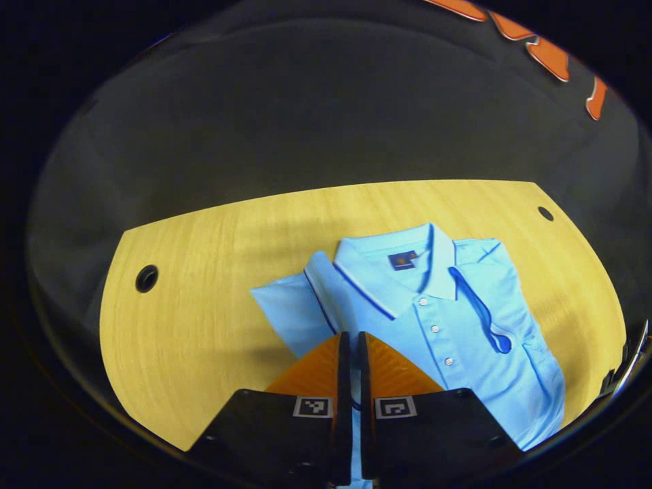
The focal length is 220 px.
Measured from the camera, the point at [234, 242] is 12.0 in away.
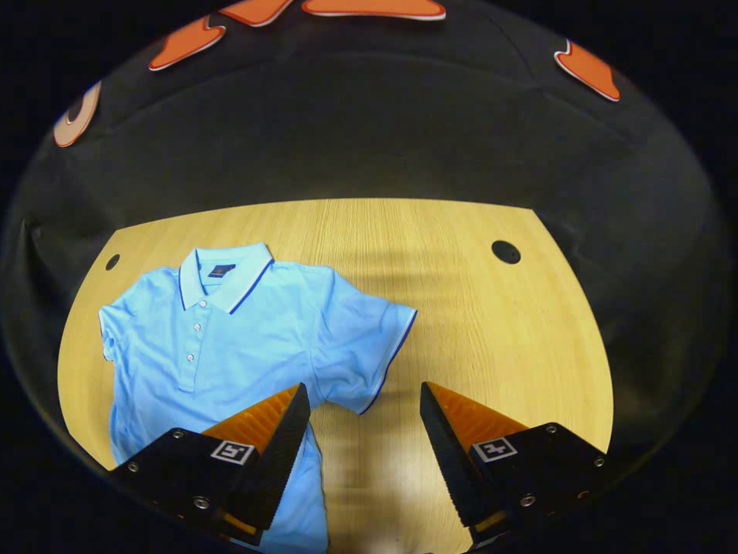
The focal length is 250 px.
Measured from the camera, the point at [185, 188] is 13.5 in away.
